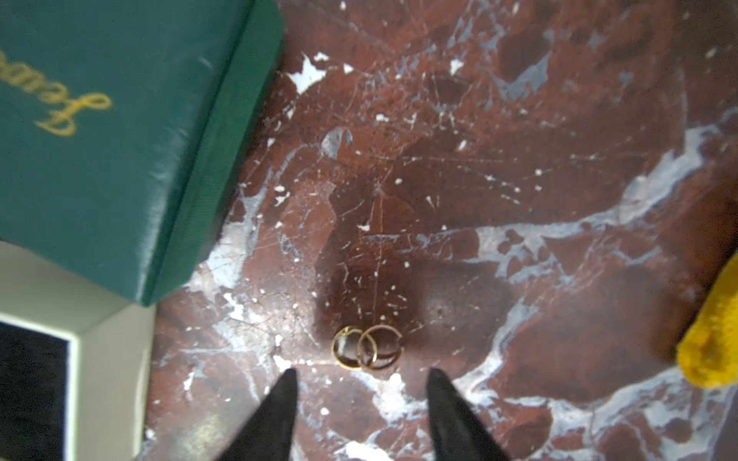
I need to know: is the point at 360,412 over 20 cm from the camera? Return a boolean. False
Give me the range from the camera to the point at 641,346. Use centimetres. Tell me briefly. Depth: 11.0 cm.
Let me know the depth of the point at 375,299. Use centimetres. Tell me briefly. 10.9 cm.
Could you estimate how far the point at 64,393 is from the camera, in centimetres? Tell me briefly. Its depth is about 8.3 cm.
